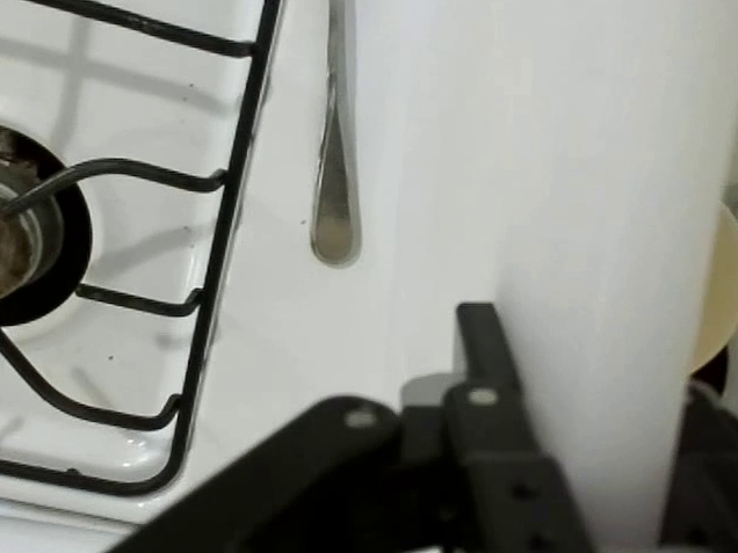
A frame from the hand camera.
Q: nearer the camera? the spot at pixel <337, 456> or the spot at pixel <200, 422>
A: spot at pixel <337, 456>
Q: Tell me the distance between the spot at pixel <253, 92> and the spot at pixel <128, 502>. Measure in centimeters. Number only.
A: 21.5
Q: Find the depth of the spot at pixel <128, 502>. Measure in centimeters. Number only.
A: 43.0
Q: From this vantage point, how far off is the spot at pixel <649, 404>? Measure in centimeters. Number only.
A: 10.6
Q: Need to know if the spot at pixel <253, 92> is further from the camera than the spot at pixel <260, 502>. Reply YES or NO.
A: YES
Q: Where along the depth axis is the spot at pixel <9, 240>, counting from the camera? Measure in centimeters. Number only.
A: 39.8
Q: Using depth, how far is the spot at pixel <200, 422> from the spot at pixel <260, 502>? Measure in centimeters. Number only.
A: 33.1
